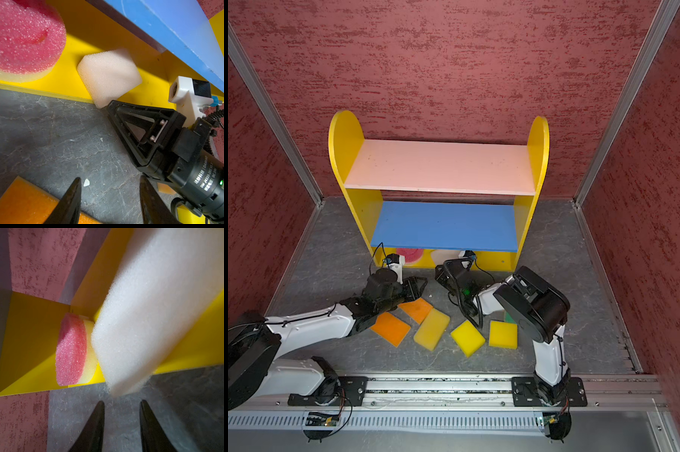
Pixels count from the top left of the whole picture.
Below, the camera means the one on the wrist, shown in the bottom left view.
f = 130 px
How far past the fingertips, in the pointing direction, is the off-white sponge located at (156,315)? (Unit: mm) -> Looking down the gripper's axis, the fingertips are behind the off-white sponge located at (156,315) by 19 mm.
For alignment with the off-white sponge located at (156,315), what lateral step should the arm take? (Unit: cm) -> In the left-right direction, the off-white sponge located at (156,315) is displaced from the claw by 2.6 cm right.
